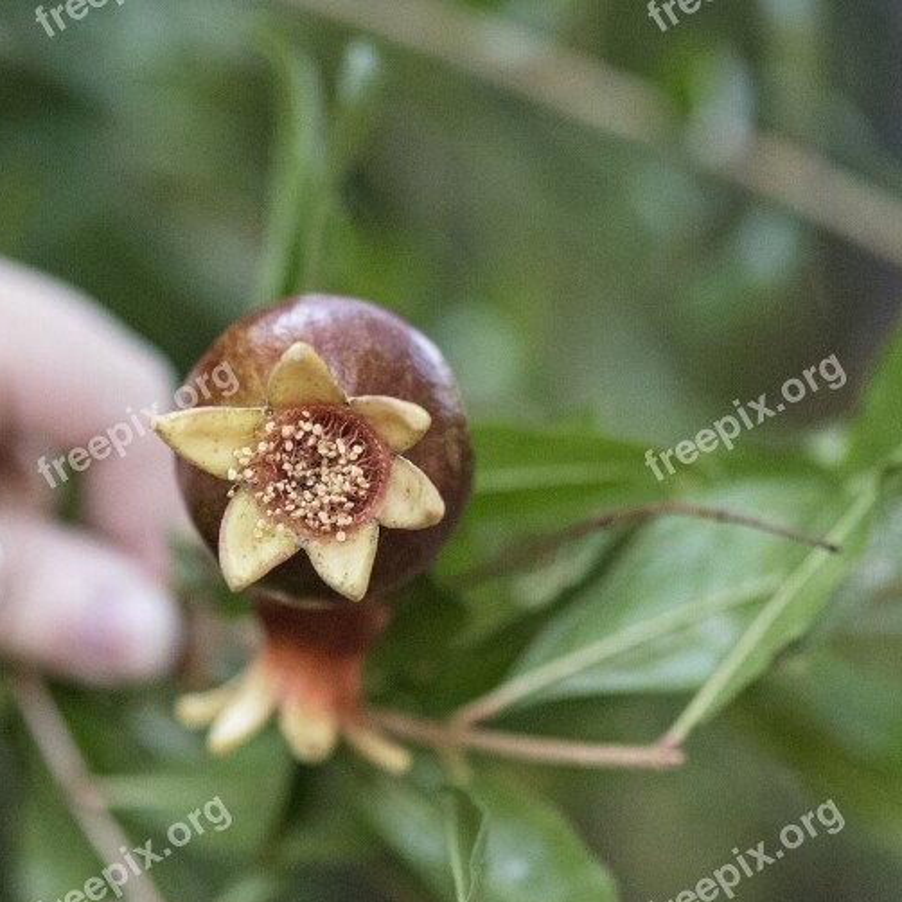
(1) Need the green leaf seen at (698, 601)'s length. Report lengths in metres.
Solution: 0.063 meters.
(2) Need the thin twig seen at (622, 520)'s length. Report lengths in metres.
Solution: 0.059 meters.
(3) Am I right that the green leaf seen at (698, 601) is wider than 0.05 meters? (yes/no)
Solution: No.
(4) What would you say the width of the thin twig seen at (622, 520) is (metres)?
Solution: 0.002 meters.
